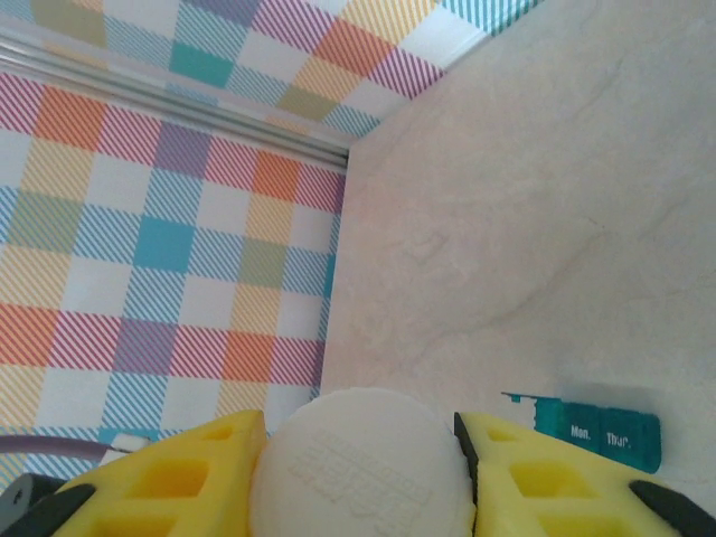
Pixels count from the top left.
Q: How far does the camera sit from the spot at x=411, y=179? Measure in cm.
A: ~63.5 cm.
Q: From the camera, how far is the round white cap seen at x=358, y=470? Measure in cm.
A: ~8.1 cm.
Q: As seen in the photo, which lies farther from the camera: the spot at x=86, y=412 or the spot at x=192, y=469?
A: The spot at x=86, y=412.
